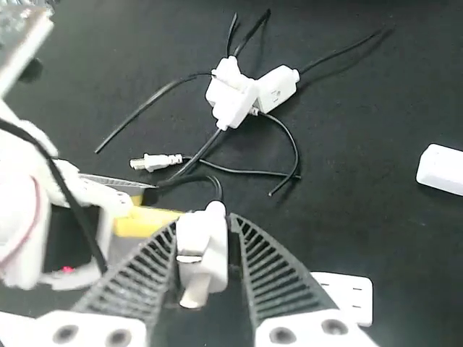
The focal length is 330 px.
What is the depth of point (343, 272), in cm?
25.7
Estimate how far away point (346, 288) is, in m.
0.23
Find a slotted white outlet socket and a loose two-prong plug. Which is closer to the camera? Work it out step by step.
Slotted white outlet socket: pixel (343, 293), depth ≈ 22.8 cm
Loose two-prong plug: pixel (155, 163), depth ≈ 34.3 cm
Comparison: 22.8 < 34.3
Closer: slotted white outlet socket
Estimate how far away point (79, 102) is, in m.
0.45
